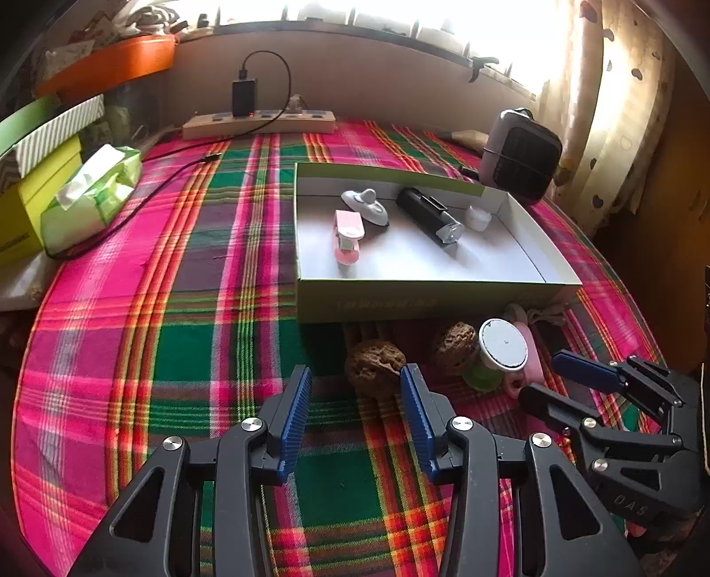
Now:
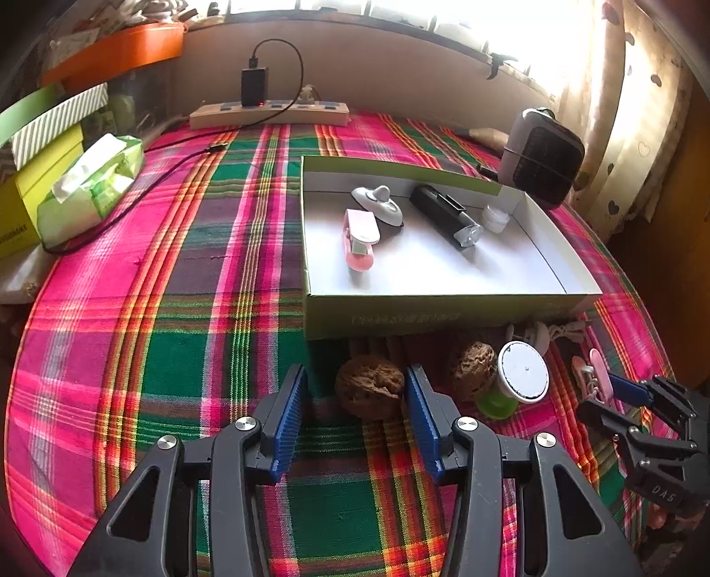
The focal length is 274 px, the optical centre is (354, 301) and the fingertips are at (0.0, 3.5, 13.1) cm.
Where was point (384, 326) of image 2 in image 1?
[369, 310]
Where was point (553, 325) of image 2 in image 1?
[532, 309]
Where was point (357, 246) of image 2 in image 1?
[344, 242]
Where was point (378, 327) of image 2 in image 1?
[364, 312]
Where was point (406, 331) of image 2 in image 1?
[392, 315]
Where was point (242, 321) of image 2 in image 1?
[245, 312]
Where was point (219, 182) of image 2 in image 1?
[216, 189]
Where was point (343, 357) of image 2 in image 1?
[337, 339]
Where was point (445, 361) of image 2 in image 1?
[430, 341]
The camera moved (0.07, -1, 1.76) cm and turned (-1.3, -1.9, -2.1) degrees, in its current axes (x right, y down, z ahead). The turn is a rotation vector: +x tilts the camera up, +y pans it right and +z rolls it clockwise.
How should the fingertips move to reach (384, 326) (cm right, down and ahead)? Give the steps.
In image 1: (369, 310)
Lens distortion: small
Without the rotation = (369, 310) rotated by (1.3, 1.9, 2.1) degrees = (378, 305)
Parallax in y = 305 − 326 = -21 px
Pixels from centre = 305 − 301 = 4 px
Depth = (focal length × move down − pixels from centre × move ahead) / parallax = (274 × (-1) − 4 × 1.76) / (-21) = (-274 − 7.04) / (-21) = -281.04 / (-21) = 13.4 cm
Right of the camera = (x − centre x) × depth / focal length = (384 − 354) × 13.4 / 274 = 1.5 cm
Down from the camera = (y − centre y) × depth / focal length = (326 − 301) × 13.4 / 274 = 1.2 cm
Offset = (right, down, depth) − fingertips = (1.5, 1.2, 13.4) − (0.0, 3.5, 13.1) = (1.5, -2.3, 0.3) cm
Is that point where the fingertips would close? no
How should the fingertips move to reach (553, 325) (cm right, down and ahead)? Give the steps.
In image 1: (532, 309)
Lens distortion: too large to triangulate
Estimated depth ≈ 16.4 cm
Right of the camera ≈ 14.7 cm
Down from the camera ≈ 1.8 cm
Offset = (right, down, depth) − fingertips = (14.7, 1.8, 16.4) − (0.0, 3.5, 13.1) = (14.7, -1.7, 3.3) cm
Is that point where the fingertips would close? no
